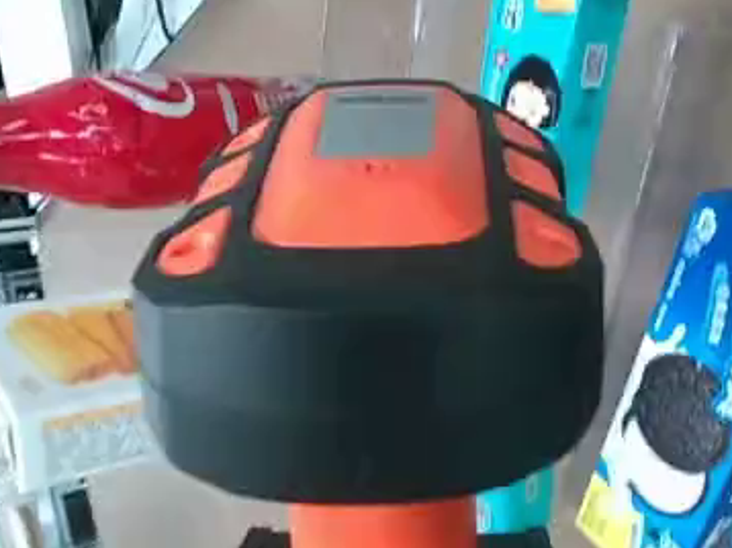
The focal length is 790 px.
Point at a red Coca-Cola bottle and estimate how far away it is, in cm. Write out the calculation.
Position in the image: (113, 142)
Endpoints: (82, 78), (82, 203)
Size in pixels = 203 - 78 = 125 px
True size ≈ 4.5 cm
Distance from the camera = focal length · true size / size in pixels = 790 · 4.5 / 125 = 28.4 cm
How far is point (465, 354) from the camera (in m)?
0.081
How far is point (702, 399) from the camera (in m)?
0.316
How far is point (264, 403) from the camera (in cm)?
8.1
